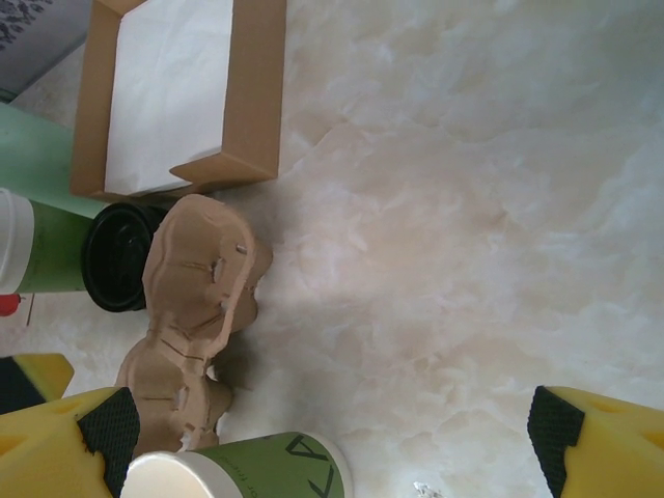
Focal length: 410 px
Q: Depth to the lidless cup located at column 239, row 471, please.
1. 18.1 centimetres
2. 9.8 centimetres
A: 1
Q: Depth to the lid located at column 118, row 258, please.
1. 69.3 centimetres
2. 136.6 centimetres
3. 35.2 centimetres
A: 3
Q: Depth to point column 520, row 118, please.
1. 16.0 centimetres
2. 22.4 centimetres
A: 2
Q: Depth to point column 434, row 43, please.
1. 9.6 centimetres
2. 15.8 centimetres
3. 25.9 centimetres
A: 3
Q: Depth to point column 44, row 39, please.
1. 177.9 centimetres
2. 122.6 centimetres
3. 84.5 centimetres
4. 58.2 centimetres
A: 4
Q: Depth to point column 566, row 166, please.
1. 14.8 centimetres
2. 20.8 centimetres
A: 2
